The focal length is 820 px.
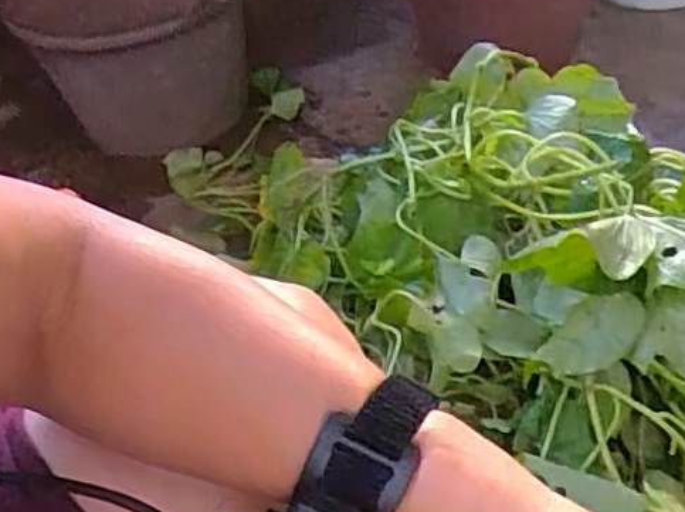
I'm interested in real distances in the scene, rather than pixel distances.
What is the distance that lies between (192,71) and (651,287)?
72.1 centimetres

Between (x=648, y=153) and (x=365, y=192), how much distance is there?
24.3 cm

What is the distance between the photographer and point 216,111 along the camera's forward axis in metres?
1.172

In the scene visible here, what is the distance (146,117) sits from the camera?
3.724 ft

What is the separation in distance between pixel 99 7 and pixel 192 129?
236 mm

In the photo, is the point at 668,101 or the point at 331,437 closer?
the point at 331,437

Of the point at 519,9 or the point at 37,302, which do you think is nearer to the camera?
the point at 37,302

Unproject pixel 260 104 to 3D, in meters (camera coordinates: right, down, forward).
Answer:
(-0.119, -0.221, 1.195)

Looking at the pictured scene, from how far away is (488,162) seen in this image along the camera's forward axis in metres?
0.681

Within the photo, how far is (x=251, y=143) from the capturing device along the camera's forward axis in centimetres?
116.7

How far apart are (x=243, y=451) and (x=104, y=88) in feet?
2.911

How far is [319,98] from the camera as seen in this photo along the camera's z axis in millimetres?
1226

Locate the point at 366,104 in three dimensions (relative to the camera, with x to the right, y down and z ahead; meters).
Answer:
(0.037, -0.231, 1.240)

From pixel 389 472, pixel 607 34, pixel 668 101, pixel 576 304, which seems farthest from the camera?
pixel 607 34

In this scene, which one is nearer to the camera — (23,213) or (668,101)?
(23,213)

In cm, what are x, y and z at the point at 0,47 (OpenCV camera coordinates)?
(-52.9, -32.4, 129.2)

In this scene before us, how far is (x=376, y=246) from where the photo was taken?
66.1 centimetres

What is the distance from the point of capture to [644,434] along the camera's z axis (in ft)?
2.274

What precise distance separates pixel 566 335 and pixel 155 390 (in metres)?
0.389

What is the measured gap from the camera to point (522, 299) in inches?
26.49

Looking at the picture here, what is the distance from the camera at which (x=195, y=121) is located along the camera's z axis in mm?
1150

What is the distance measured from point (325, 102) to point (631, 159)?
68.2 cm

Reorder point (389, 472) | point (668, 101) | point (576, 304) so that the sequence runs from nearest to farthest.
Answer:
point (389, 472), point (576, 304), point (668, 101)
